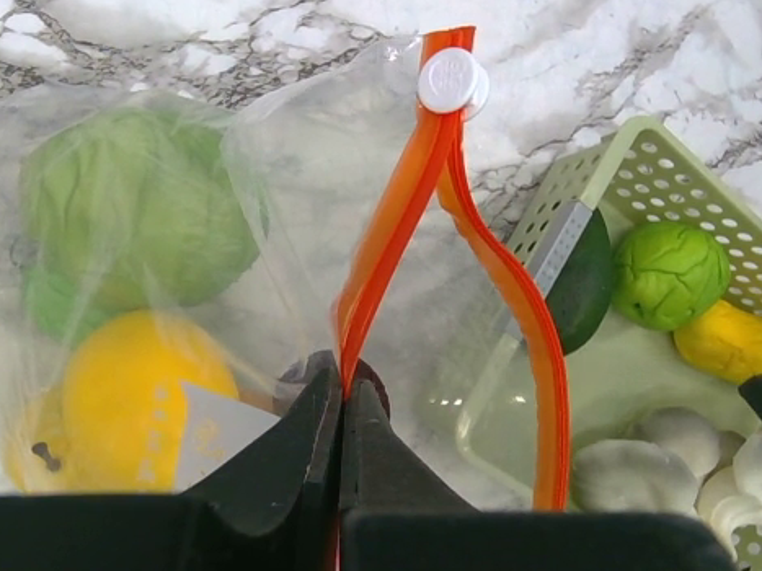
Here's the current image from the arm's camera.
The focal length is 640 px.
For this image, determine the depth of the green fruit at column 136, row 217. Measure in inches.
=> 12.2 inches
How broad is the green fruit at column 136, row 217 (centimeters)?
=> 9.7 centimeters
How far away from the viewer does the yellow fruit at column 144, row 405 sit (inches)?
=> 9.5 inches
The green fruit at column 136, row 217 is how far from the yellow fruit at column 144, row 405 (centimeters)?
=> 10.9 centimeters
